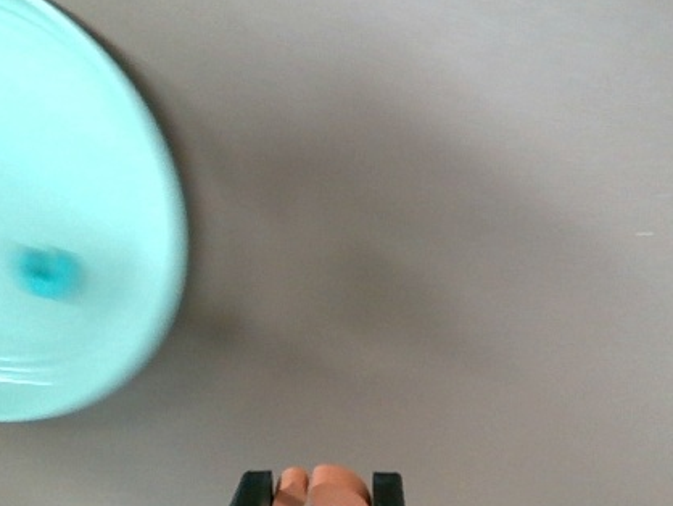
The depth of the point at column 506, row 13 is 237 millimeters.
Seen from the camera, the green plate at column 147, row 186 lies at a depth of 255 millimeters.
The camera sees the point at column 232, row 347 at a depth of 294 millimeters.
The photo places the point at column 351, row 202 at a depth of 266 millimeters.
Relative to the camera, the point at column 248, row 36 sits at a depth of 249 millimeters.
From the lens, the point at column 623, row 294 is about 268 millimeters away.
